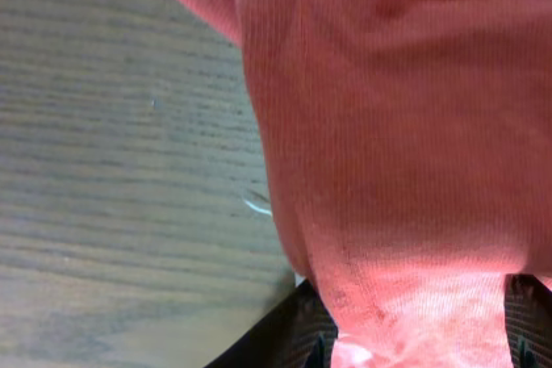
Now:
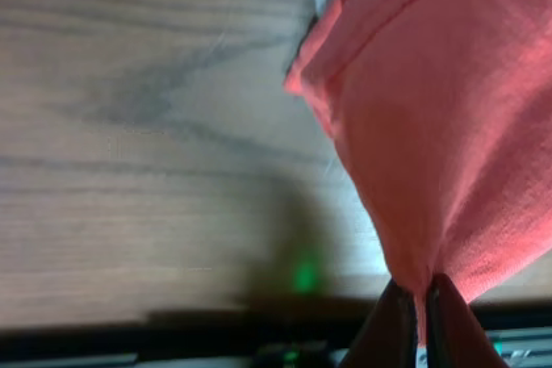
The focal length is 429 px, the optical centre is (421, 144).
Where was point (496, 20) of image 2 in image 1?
hidden
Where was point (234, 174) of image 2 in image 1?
out of view
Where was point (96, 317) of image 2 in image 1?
out of view
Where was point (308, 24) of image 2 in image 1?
[285, 291]
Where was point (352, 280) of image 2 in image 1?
out of view
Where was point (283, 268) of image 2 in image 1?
out of view
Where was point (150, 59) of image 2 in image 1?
[86, 306]
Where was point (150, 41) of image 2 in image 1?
[86, 290]
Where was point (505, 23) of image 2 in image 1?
hidden
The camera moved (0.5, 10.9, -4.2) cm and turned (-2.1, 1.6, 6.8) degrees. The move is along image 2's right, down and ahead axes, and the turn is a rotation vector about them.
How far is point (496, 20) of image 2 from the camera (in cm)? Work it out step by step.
Same point in image 1: hidden, so can't triangulate
Depth ≈ 18.8 cm
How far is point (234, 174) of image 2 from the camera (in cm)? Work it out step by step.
Same point in image 1: out of view, so can't triangulate
Depth ≈ 23.5 cm
